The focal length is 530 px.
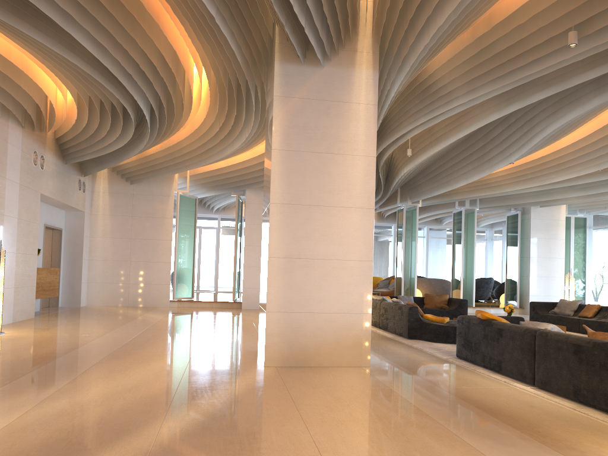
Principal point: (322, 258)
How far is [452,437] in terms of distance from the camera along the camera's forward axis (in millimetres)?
3533

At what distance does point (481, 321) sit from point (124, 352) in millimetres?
4491

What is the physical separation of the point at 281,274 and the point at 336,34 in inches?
111

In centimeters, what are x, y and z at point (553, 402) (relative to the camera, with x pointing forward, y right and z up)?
(466, 205, -128)

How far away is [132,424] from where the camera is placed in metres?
3.60

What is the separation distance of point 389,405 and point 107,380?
8.81 ft

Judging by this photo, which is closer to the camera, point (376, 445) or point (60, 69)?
point (376, 445)

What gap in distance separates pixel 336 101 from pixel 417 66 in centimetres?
120

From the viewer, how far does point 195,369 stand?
5.74 meters

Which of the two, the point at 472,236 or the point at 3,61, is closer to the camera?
the point at 3,61

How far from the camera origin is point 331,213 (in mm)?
6184

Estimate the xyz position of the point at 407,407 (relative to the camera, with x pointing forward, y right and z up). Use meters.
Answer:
(4.34, 0.70, -1.23)

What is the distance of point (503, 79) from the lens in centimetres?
656

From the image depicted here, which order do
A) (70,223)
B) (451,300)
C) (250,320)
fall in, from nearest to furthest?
1. (250,320)
2. (451,300)
3. (70,223)

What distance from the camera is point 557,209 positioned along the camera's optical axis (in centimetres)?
1734

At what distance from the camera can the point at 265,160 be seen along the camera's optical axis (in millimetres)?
7081

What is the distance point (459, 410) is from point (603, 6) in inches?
158

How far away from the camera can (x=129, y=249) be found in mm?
15196

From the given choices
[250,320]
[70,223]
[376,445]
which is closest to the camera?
[376,445]

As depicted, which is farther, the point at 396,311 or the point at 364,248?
the point at 396,311

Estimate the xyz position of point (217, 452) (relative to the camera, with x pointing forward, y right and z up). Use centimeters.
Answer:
(311, -62, -114)

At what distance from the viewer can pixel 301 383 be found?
516 cm

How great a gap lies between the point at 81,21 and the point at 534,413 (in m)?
5.75
